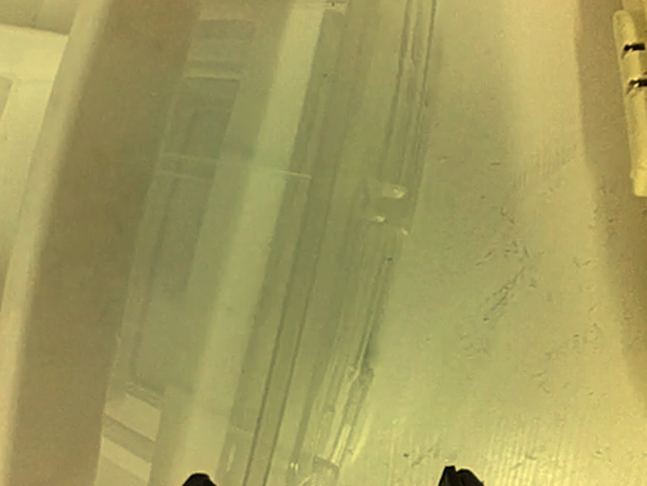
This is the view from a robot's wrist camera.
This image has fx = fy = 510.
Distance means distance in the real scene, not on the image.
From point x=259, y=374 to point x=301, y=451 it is 0.054 m.
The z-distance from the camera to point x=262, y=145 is 0.322 m.
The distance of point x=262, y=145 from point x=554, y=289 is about 0.197 m.
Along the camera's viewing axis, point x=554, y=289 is 0.250 m out.
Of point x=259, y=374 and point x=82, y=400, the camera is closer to point x=82, y=400.
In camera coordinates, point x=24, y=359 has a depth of 0.083 m.
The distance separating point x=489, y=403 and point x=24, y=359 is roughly 0.234 m.
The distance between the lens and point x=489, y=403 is 0.255 m.
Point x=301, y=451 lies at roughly 0.290 m from the camera.
